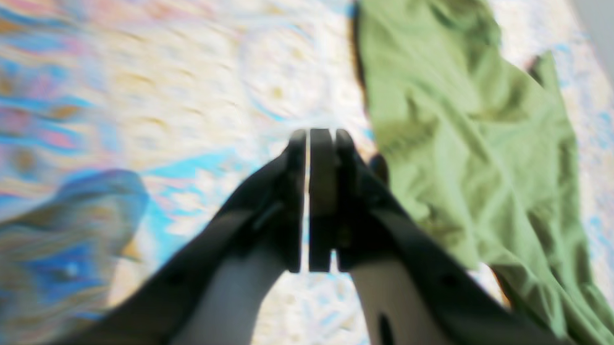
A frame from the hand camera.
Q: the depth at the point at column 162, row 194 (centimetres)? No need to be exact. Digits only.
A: 23
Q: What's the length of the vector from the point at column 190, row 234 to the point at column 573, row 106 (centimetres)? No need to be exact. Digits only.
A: 73
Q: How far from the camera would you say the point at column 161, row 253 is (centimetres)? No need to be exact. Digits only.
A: 22
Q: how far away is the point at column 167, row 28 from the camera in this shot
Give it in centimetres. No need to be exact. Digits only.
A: 24
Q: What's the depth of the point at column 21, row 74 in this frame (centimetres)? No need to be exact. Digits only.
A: 20
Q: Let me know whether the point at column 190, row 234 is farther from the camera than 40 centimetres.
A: Nope
